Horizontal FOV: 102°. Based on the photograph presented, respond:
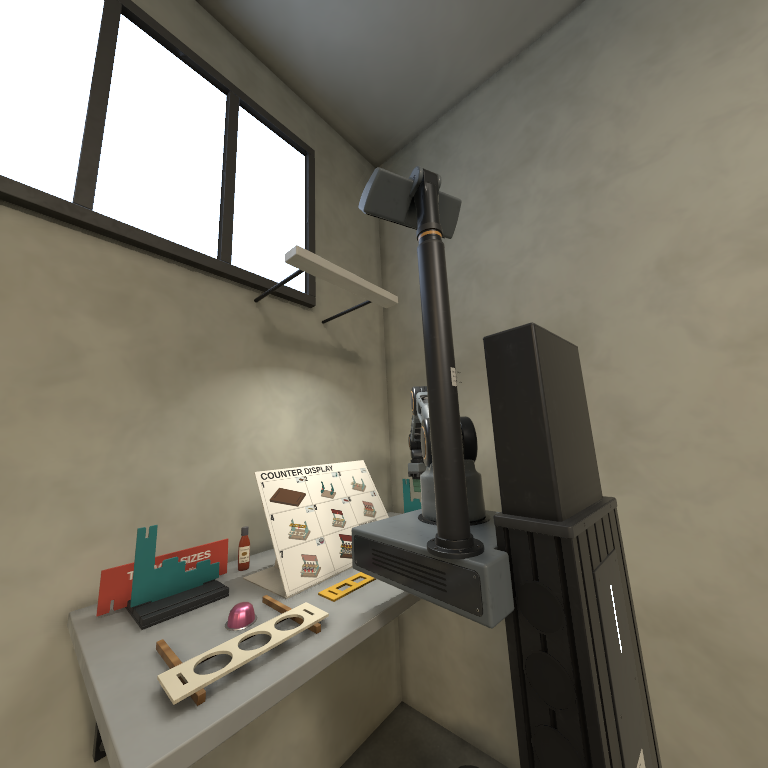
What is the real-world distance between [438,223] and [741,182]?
941 mm

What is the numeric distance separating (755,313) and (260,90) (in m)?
1.854

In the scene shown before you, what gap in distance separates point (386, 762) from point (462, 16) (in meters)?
2.761

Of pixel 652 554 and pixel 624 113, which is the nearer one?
pixel 652 554

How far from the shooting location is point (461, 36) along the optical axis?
4.112ft

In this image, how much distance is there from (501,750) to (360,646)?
1.874 ft

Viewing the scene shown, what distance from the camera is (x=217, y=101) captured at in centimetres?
111.6

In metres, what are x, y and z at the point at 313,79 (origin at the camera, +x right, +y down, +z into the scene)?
(-0.313, -1.350, 1.377)

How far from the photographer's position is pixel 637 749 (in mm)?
440

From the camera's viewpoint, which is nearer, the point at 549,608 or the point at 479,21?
the point at 549,608

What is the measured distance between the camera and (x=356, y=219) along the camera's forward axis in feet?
5.336

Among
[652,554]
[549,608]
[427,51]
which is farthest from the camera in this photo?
[427,51]

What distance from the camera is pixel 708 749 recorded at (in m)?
0.775

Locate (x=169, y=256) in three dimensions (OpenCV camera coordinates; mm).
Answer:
(-629, -374, 910)

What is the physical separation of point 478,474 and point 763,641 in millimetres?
818

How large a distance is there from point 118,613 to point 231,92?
1.617 m

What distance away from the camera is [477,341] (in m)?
1.300

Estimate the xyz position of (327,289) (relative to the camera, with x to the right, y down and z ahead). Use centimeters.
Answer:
(-25.3, -42.3, 139.1)

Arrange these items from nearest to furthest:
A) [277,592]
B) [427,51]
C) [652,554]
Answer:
[277,592] < [652,554] < [427,51]

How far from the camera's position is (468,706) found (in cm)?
116.3

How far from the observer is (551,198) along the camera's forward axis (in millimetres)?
1167

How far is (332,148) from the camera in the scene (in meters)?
1.568

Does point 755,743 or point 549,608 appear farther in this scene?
point 755,743
